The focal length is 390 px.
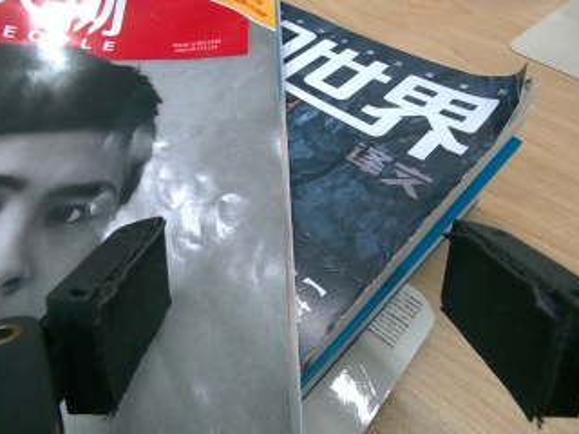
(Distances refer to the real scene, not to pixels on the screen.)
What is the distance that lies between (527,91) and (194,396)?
144mm

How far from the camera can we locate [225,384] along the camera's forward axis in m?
0.08

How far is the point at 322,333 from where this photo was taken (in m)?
0.10

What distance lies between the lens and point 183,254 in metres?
0.10

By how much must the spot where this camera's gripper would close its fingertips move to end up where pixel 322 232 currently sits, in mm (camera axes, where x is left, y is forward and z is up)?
(-6, 3, 4)

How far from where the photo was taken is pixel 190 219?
10.2 cm

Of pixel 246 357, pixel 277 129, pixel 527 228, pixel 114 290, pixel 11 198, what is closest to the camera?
pixel 114 290

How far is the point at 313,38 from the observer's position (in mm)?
179

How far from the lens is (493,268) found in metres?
0.08

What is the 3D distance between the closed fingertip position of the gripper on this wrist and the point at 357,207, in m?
0.02

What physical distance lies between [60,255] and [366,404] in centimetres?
10.3

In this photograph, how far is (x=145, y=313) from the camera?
3.01 inches

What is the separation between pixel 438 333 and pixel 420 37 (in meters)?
0.21

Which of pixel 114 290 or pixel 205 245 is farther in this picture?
pixel 205 245

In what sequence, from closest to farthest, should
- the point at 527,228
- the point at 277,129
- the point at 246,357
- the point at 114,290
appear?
the point at 114,290 → the point at 246,357 → the point at 277,129 → the point at 527,228

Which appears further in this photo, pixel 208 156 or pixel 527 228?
pixel 527 228

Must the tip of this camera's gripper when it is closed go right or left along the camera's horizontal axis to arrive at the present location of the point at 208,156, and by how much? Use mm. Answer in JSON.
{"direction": "left", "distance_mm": 29}

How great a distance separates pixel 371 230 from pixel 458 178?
0.04 metres

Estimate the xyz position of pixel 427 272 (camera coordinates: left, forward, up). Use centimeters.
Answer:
(-5.8, 16.7, -2.3)

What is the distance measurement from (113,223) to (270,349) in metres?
0.06

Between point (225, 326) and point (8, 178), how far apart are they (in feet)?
0.28

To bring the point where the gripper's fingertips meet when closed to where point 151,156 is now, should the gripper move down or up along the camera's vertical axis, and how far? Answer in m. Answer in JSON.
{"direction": "up", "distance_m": 0.028}

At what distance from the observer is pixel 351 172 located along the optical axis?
0.13 m

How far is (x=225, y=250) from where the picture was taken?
0.316 ft

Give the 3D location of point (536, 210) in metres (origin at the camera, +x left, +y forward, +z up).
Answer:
(-0.114, 0.185, 0.003)

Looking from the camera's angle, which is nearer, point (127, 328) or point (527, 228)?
point (127, 328)

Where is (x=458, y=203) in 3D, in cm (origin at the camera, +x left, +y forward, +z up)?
(-5.6, 13.3, 0.5)
